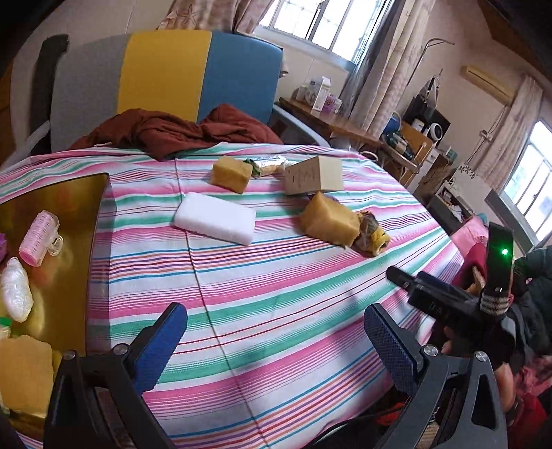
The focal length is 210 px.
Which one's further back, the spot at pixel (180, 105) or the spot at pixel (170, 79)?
Probably the spot at pixel (180, 105).
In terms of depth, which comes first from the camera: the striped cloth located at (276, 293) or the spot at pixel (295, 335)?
The closer one is the spot at pixel (295, 335).
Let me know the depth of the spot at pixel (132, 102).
Maybe 0.586 metres.
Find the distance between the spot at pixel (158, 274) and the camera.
Roughly 0.187 metres.
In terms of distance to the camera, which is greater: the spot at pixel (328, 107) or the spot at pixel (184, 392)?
The farther one is the spot at pixel (328, 107).
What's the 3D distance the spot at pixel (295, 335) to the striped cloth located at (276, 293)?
About 0.049 metres apart.
